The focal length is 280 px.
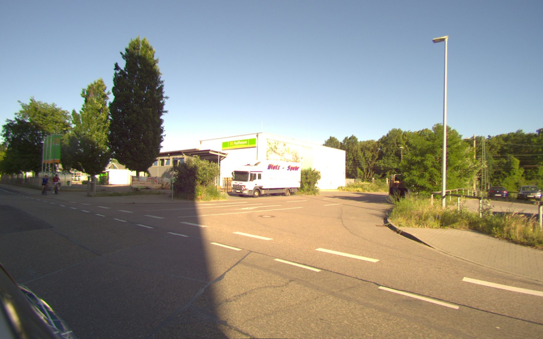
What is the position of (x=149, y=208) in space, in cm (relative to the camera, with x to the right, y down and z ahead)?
(-760, 250, 1819)

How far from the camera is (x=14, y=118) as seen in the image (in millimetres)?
40993

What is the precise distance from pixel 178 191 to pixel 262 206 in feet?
28.4

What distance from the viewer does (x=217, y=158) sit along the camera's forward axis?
149 ft

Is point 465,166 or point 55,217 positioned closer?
point 55,217

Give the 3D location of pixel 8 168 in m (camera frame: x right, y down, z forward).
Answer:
(-46.06, -0.02, 50.13)

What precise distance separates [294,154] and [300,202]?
19689mm

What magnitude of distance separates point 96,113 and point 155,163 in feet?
44.4

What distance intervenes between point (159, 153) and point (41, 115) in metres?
26.0

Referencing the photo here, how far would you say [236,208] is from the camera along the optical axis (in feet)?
61.9

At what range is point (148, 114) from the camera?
2622 cm

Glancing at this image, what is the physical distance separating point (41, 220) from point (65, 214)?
2.61 m

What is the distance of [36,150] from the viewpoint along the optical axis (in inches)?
1721

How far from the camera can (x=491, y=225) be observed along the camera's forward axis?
9207mm

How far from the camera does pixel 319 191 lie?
3428 cm

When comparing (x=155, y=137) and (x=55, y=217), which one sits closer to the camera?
(x=55, y=217)

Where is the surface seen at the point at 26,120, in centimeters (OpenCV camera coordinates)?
(-3546, -691, 4158)

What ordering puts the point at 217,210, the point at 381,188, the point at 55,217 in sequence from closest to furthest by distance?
the point at 55,217 < the point at 217,210 < the point at 381,188

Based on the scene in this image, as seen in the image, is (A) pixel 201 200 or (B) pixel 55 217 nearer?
(B) pixel 55 217

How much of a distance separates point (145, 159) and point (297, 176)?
51.3ft

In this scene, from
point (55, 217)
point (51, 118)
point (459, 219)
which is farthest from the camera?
point (51, 118)

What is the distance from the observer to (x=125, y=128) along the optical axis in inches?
979

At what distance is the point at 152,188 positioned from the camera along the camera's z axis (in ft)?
88.7
